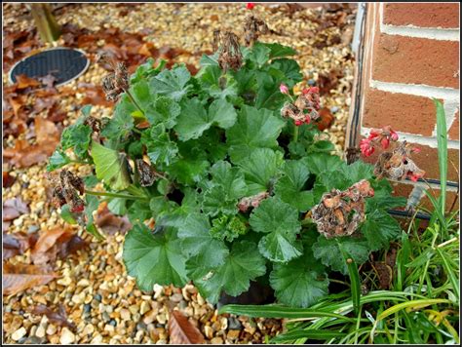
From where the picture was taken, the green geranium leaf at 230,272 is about 38.8 inches away.
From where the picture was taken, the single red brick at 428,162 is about 43.7 inches away.
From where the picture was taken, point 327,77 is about 64.7 inches away.
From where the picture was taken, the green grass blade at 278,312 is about 37.2 inches away.
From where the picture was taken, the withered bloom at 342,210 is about 32.9 inches away.
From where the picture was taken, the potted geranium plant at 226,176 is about 38.2 inches away.
